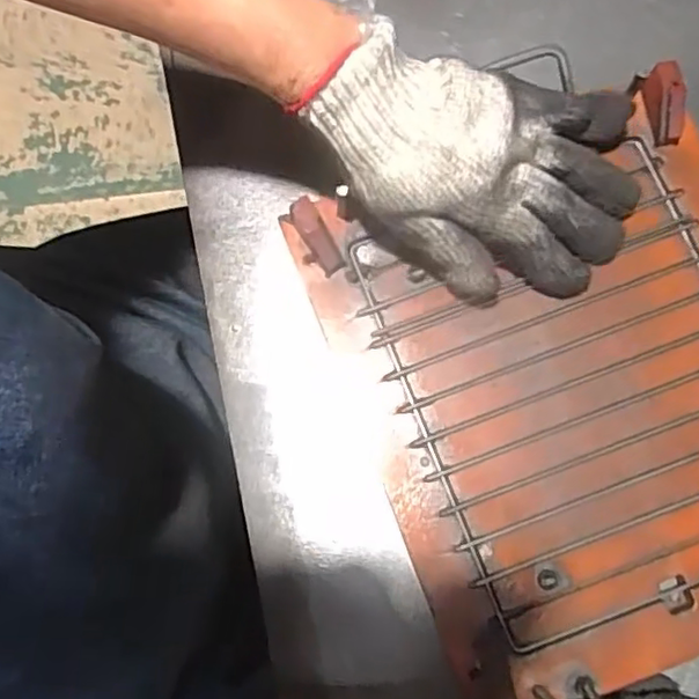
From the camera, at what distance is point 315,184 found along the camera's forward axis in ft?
1.43

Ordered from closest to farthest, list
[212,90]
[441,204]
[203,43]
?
1. [203,43]
2. [441,204]
3. [212,90]

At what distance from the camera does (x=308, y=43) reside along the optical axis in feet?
1.08

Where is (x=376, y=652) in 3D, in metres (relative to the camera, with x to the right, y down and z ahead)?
(0.015, 0.167, 0.378)

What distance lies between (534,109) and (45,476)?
29.7 cm

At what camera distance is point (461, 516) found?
14.99 inches

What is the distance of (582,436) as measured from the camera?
0.39 meters

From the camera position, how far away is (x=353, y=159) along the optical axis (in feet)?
1.17

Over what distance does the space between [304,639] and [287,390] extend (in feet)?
0.46

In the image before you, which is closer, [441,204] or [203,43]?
[203,43]

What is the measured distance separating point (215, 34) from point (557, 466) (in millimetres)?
276

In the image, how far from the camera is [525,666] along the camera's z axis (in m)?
0.36

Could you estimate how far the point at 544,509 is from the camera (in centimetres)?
38.1

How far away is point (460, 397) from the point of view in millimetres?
395

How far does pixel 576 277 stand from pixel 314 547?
0.21m

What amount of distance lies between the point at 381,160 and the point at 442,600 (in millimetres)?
230

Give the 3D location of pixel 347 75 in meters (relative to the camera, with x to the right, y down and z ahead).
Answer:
(-0.001, -0.126, 0.334)

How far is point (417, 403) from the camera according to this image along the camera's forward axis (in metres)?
0.39

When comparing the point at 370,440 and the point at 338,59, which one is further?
the point at 370,440

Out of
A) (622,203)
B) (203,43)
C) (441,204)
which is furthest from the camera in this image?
(622,203)

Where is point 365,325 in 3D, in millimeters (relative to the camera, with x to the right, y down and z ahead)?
(8, -13, 405)

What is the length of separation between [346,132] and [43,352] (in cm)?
18.1

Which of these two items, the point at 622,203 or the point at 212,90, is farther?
the point at 212,90
